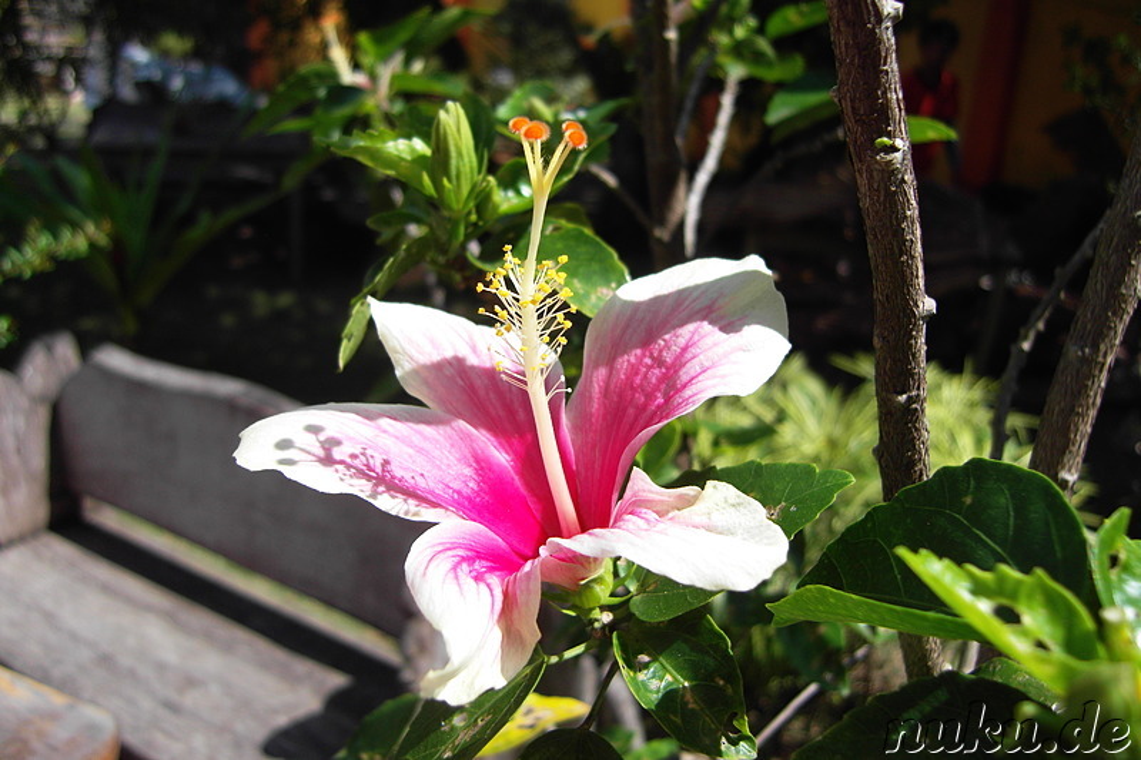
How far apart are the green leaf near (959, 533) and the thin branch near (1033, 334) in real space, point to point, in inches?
3.9 in
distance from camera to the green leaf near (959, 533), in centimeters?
26.3 cm
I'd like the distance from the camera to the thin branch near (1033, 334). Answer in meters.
0.343 m
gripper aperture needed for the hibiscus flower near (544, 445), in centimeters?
11.0 cm
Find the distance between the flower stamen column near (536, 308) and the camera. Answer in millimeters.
323 mm
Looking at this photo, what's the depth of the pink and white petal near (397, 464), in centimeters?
30.5 cm
